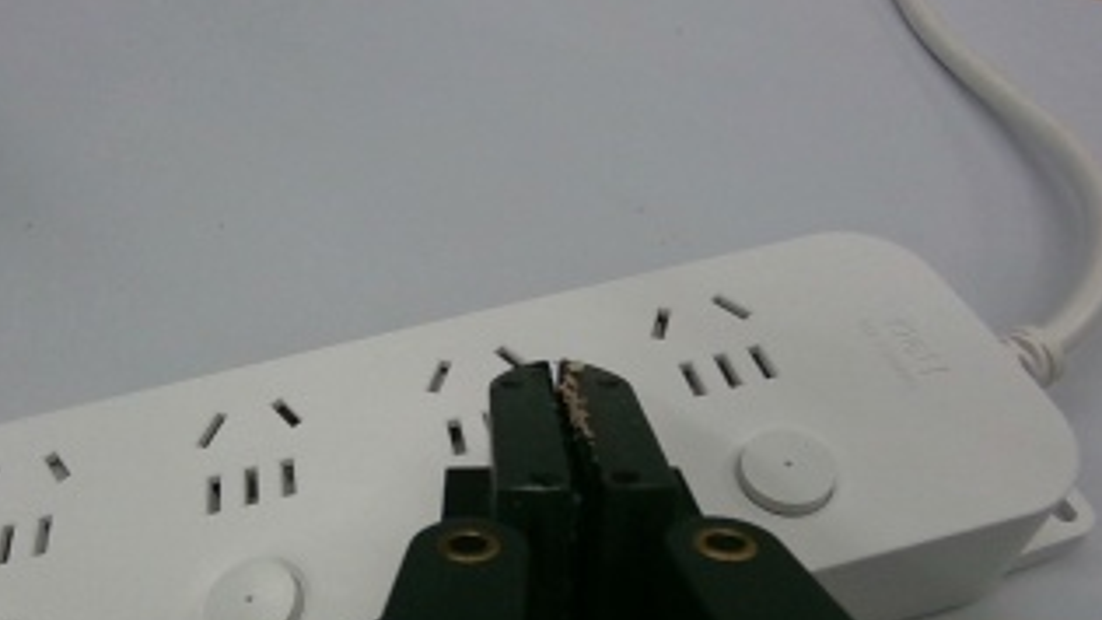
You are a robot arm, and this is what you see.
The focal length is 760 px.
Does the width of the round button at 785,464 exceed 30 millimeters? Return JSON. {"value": false}
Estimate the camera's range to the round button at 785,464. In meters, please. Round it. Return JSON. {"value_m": 0.12}
